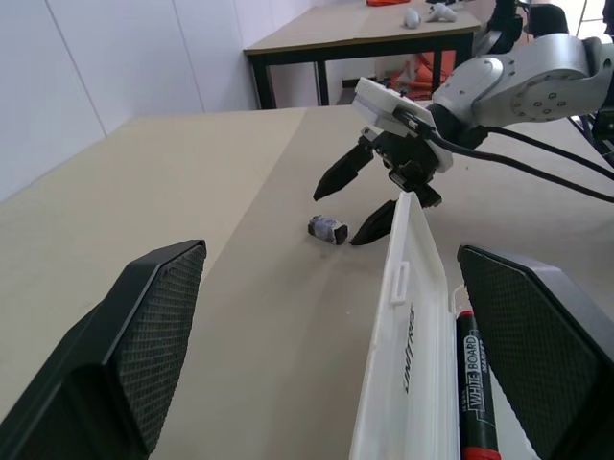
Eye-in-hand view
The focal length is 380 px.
Of the two, the red marker and the scrap, the farther is the scrap.
To grasp the scrap, the gripper must open about 23 millimetres.
A ruler laid along the scrap would read about 40 millimetres.
